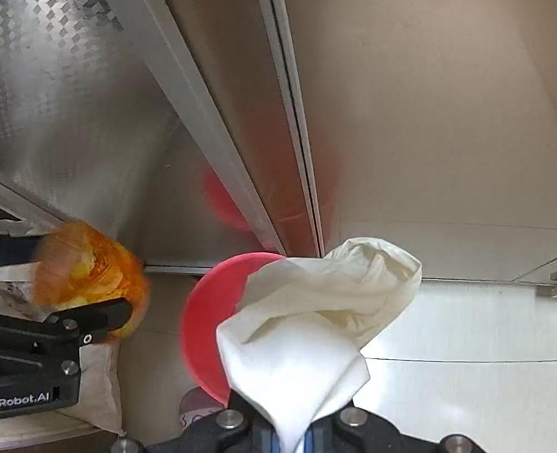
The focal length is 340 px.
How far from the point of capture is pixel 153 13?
5.05 inches

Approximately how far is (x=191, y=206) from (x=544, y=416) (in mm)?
732

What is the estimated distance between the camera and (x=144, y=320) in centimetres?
63.5

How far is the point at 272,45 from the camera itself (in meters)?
0.151

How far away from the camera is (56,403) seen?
0.092 metres

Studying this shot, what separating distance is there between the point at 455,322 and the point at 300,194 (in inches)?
17.05

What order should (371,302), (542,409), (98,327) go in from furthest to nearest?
(542,409) > (98,327) > (371,302)

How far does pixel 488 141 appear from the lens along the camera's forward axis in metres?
0.194

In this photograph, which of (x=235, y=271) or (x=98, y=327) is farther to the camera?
(x=235, y=271)

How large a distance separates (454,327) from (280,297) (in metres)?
0.566

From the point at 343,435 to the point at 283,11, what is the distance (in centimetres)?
15.9

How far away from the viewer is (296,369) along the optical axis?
0.084 m

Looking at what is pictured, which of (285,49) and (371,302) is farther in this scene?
(285,49)

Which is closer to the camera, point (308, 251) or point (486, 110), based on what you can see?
point (486, 110)

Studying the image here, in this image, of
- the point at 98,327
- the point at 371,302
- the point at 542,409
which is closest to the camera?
the point at 371,302

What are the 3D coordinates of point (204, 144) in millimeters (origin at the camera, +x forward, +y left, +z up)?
(226, 51, 57)

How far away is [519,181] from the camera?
23.0 centimetres

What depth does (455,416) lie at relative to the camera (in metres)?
0.479

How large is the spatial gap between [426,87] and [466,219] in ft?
0.663

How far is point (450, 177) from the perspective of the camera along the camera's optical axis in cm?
24.8

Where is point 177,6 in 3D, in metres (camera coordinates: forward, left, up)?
(0.128, 0.046, 0.102)

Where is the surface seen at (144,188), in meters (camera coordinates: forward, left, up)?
(0.315, 0.131, 0.039)

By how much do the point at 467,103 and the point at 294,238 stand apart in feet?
0.937
